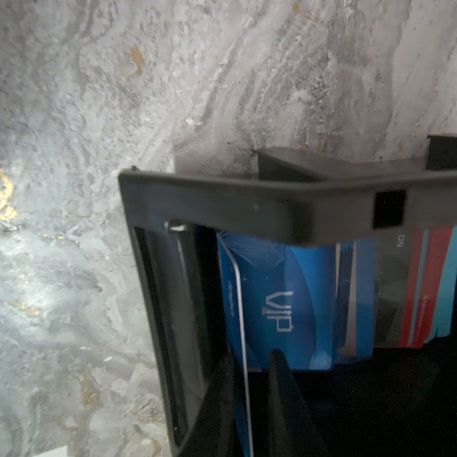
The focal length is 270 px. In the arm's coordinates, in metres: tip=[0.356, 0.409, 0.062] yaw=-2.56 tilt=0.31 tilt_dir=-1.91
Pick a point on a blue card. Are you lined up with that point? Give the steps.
Blue card: at (278, 310)
Spot straight below the gripper: (225, 294)
Gap right in the image ≈ 0.022 m
Gap up in the image ≈ 0.000 m
Image right, in the arm's axes = (cos(yaw), sin(yaw)) = (cos(-2.56), sin(-2.56)) = (-0.836, -0.549)
Image up, in the arm's axes = (-sin(yaw), cos(yaw)) = (0.549, -0.836)
Move = gap right · image right + gap up · image up = 0.022 · (-0.836, -0.549) + 0.000 · (0.549, -0.836) = (-0.018, -0.012) m
Target = tip + move = (0.356, 0.409) + (-0.018, -0.012) = (0.338, 0.397) m
Length of the move = √((-0.018)² + (-0.012)²) = 0.022 m
Lined up (within 0.02 m)? 0.022 ≥ 0.02, so no
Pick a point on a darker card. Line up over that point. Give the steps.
Darker card: at (395, 269)
Spot straight below the gripper: (225, 294)
Gap right in the image ≈ 0.080 m
Gap up in the image ≈ 0.014 m
Image right, in the arm's axes = (cos(yaw), sin(yaw)) = (cos(-2.56), sin(-2.56)) = (-0.836, -0.549)
Image up, in the arm's axes = (-sin(yaw), cos(yaw)) = (0.549, -0.836)
Move = gap right · image right + gap up · image up = 0.080 · (-0.836, -0.549) + 0.014 · (0.549, -0.836) = (-0.059, -0.056) m
Target = tip + move = (0.356, 0.409) + (-0.059, -0.056) = (0.297, 0.353) m
Length of the move = √((-0.059)² + (-0.056)²) = 0.081 m
Lined up before moving (within 0.02 m)? 0.081 ≥ 0.02, so no
